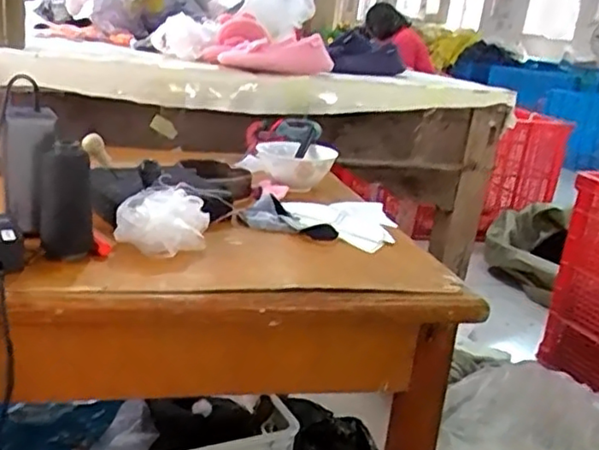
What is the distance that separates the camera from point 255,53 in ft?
3.876

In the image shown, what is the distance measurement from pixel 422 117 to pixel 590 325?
767 millimetres

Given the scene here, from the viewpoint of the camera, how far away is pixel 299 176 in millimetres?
950

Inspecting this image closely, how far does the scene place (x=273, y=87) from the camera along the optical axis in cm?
121.6

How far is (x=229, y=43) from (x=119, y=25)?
52.6cm

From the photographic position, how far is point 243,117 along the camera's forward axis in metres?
1.153

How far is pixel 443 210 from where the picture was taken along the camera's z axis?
142.8 cm

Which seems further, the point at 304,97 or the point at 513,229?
the point at 513,229

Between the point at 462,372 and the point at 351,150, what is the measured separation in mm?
561

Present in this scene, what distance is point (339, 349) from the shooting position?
0.630 metres

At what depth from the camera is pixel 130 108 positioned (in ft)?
3.856

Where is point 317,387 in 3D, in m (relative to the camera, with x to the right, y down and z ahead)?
(0.018, 0.164, 0.656)

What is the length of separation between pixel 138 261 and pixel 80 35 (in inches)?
46.82

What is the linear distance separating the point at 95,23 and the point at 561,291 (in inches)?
57.32

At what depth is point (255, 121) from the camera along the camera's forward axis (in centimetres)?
114.8

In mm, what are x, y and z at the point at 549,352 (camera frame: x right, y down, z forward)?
(670, 340, 1758)

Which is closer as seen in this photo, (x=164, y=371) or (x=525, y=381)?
(x=164, y=371)

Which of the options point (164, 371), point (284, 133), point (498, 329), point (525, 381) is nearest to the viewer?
point (164, 371)

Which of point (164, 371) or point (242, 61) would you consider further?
point (242, 61)

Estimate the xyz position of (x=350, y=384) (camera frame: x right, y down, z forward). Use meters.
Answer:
(0.053, 0.166, 0.677)

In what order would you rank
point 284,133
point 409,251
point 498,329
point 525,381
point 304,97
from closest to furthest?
point 409,251
point 284,133
point 304,97
point 525,381
point 498,329

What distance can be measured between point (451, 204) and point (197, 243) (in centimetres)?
85.6

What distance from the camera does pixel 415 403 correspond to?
69.8 cm
